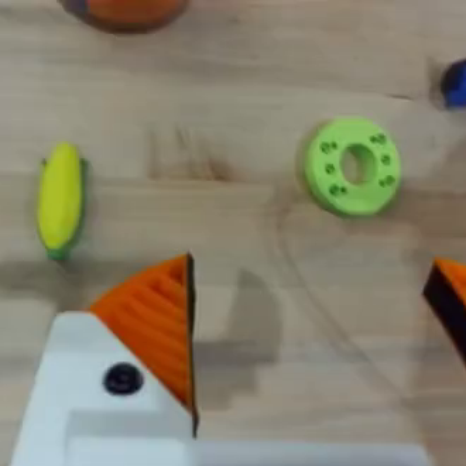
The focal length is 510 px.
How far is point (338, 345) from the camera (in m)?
0.47
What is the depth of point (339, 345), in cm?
46.7
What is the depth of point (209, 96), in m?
0.46
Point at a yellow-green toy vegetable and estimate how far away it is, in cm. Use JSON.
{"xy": [61, 199], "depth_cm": 39.1}
